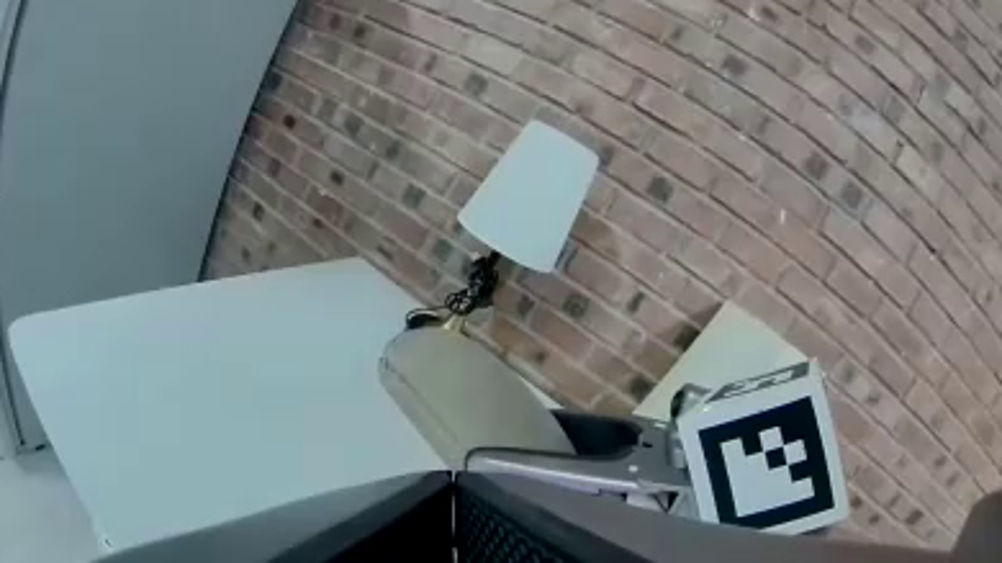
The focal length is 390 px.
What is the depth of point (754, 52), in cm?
49.0
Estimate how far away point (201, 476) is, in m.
0.267
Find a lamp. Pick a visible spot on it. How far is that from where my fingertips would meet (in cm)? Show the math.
Where the fingertips would meet: at (491, 458), depth ≈ 11.0 cm
Lamp: at (522, 214), depth ≈ 51.2 cm
Ahead = object depth - fingertip depth = 51.2 - 11.0 = 40.2 cm
Right of the fingertips ≈ 7.1 cm
Down from the fingertips ≈ -14.2 cm
Total distance = sqrt(ahead^2 + right^2 + down^2) = sqrt(40.2^2 + 7.1^2 + (-14.2)^2) = 43.2 cm
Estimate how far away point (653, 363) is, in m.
0.633
